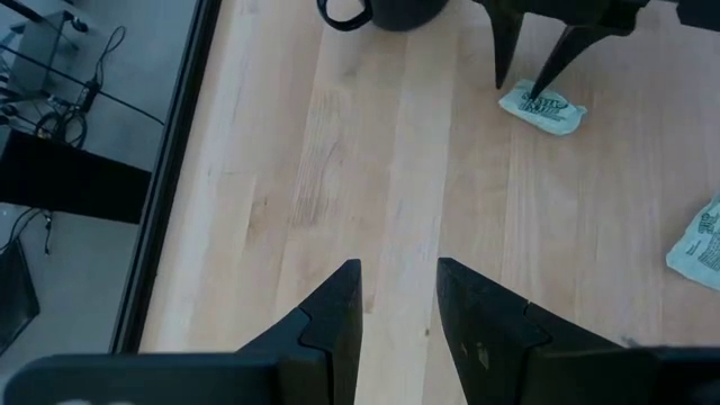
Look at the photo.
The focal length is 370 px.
**Question:** Does the TCP fall short of the black handled mug after 10 cm along its heading?
**Answer:** yes

**Question:** Does the robot need to move its hand up or down, as its camera sees things, to point at the black handled mug?
**Answer:** Up from the camera's view.

